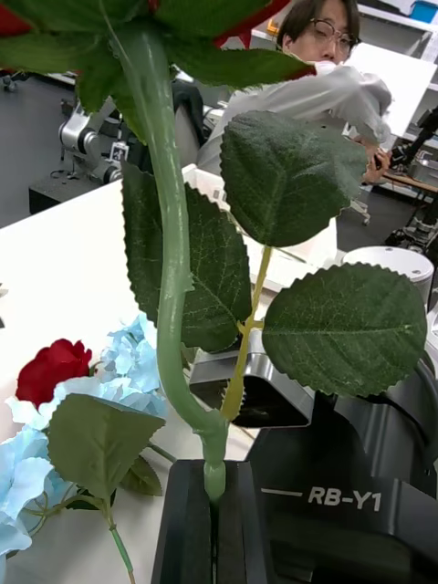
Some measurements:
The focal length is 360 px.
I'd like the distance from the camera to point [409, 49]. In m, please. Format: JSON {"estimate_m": 4.362}
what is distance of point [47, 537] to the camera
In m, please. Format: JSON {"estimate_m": 0.291}
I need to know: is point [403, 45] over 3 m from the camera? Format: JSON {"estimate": true}
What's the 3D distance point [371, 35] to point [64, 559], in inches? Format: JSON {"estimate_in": 219.5}
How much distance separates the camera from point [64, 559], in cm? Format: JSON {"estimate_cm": 28.2}
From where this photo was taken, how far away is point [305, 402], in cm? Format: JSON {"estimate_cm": 14.3}
